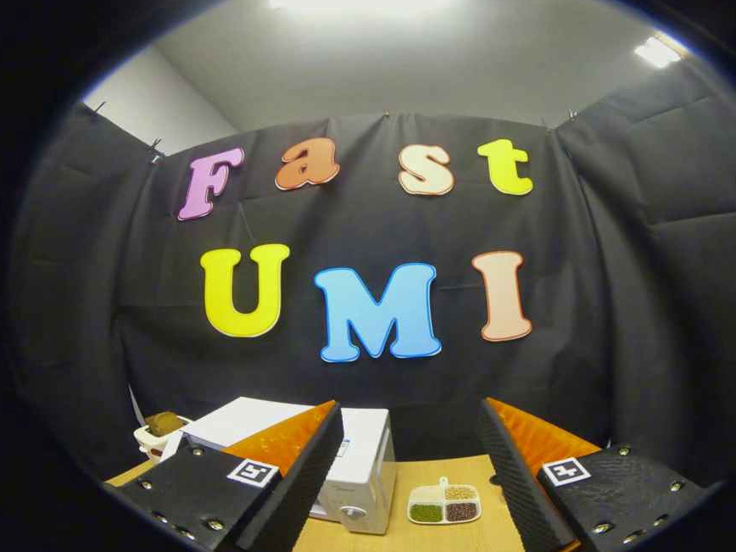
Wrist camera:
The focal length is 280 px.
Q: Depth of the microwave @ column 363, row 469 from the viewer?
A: Close to 29.6 centimeters.
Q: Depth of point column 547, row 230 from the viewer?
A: Close to 62.7 centimeters.
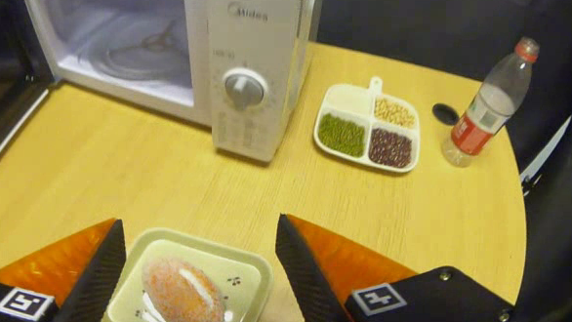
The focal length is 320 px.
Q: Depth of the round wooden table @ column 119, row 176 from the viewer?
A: Close to 31.1 centimeters.
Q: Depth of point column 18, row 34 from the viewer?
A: Close to 25.8 centimeters.
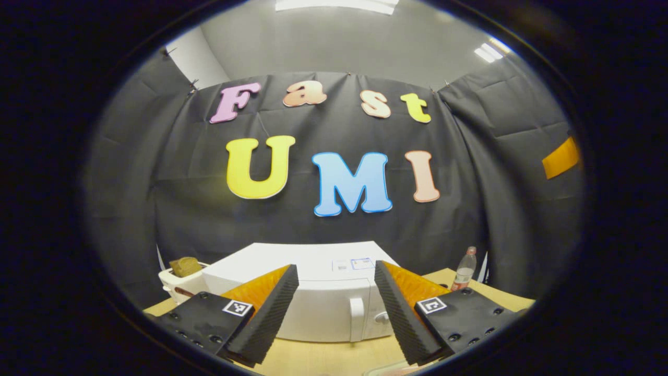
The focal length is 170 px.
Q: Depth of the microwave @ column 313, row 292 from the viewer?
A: Close to 24.6 centimeters.
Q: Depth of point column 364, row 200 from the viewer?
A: Close to 76.4 centimeters.
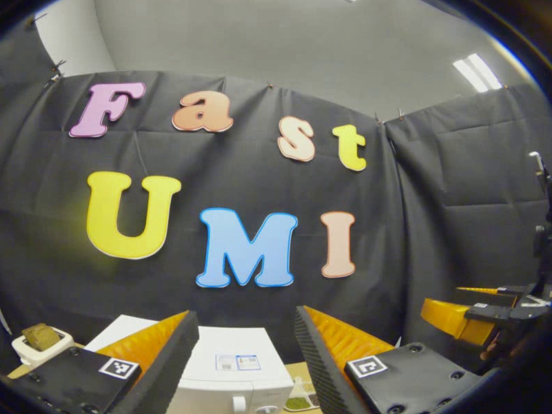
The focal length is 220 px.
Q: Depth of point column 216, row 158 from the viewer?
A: Close to 81.9 centimeters.
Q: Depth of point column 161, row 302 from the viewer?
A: Close to 61.3 centimeters.
